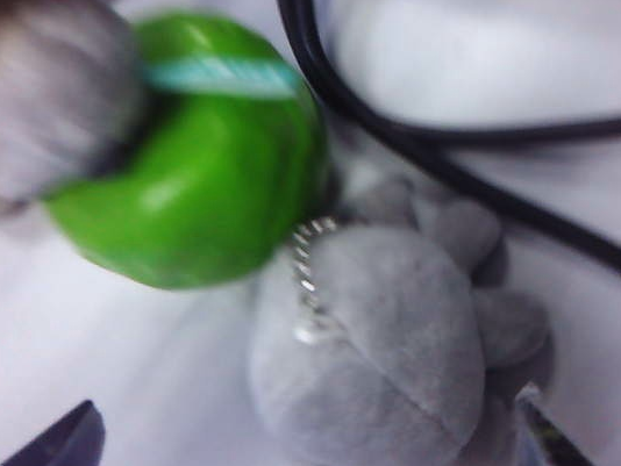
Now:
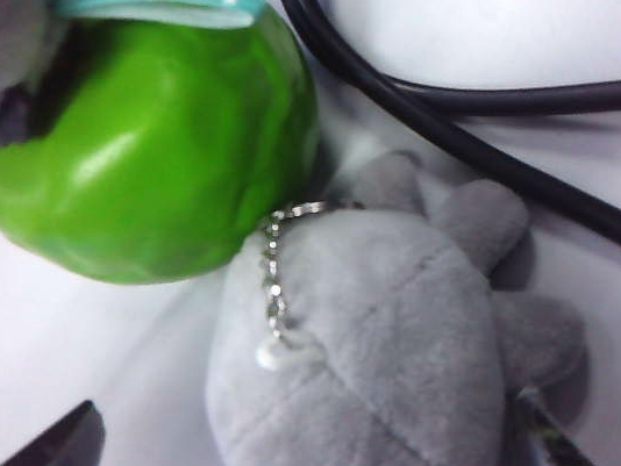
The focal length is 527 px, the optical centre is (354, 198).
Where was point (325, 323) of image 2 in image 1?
[345, 310]
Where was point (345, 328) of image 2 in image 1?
[361, 313]
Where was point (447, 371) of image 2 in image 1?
[438, 344]
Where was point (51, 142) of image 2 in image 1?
[131, 178]
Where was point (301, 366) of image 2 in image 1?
[330, 342]
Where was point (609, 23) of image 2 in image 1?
[562, 71]
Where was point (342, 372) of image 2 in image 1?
[360, 345]
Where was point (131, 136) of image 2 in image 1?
[195, 175]
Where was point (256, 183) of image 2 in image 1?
[285, 207]
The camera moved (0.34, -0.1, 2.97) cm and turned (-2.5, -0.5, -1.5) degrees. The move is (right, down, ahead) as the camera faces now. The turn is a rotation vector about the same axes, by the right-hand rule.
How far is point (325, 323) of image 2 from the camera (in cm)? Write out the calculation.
Same point in image 1: (345, 310)
Lens distortion: small
With the camera's turn undone = (345, 310) rotated by (2.5, 0.5, 1.5) degrees = (347, 286)
Shift in y = 286 - 323 = -37 px
Pixels from centre = 286 - 198 = 88 px
Depth = (focal length * move down - pixels from centre * move ahead) / shift = (527 * (-0.1) - 88 * 2.97) / (-37) = (-52.7 - 261.36) / (-37) = -314.06 / (-37) = 8.5 cm
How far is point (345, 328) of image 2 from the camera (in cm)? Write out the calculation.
Same point in image 1: (361, 313)
Lens distortion: small
With the camera's turn undone = (361, 313) rotated by (2.5, 0.5, 1.5) degrees = (363, 289)
Shift in y = 289 - 328 = -39 px
Pixels from centre = 289 - 198 = 91 px
Depth = (focal length * move down - pixels from centre * move ahead) / shift = (527 * (-0.1) - 91 * 2.97) / (-39) = (-52.7 - 270.27) / (-39) = -322.97 / (-39) = 8.3 cm
